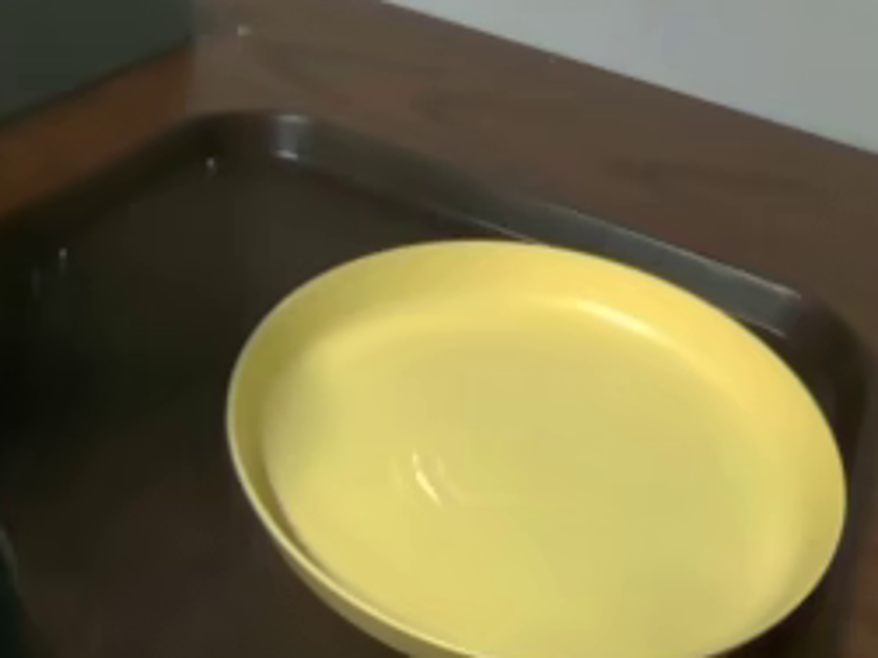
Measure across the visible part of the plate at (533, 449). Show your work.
True size: about 18.0 cm
Edge pixels: (233, 392), (834, 542)
Size in pixels = sqrt((834 - 233)^2 + (542 - 392)^2) = 619 px
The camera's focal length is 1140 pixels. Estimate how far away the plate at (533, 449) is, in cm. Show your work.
Depth = focal length * true size / size in pixels = 1140 * 18.0 / 619 = 33.2 cm
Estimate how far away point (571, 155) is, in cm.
54.2
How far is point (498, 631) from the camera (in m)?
0.294
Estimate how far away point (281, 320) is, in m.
0.361
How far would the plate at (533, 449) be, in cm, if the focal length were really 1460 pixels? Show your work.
Depth = focal length * true size / size in pixels = 1460 * 18.0 / 619 = 42.5 cm
